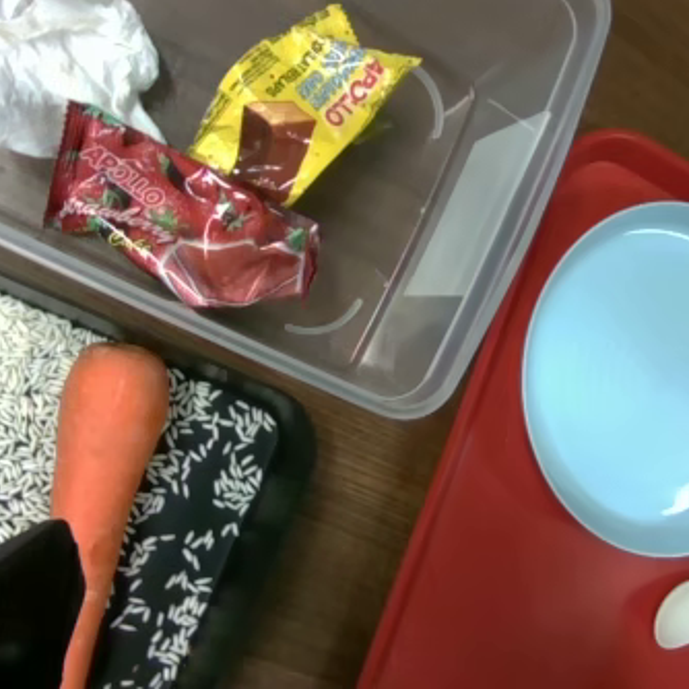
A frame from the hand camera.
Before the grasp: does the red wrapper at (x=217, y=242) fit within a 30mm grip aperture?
No
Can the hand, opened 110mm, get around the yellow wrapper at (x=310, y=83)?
Yes
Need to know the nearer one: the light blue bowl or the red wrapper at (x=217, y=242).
The red wrapper
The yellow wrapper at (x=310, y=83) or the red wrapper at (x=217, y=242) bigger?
The red wrapper
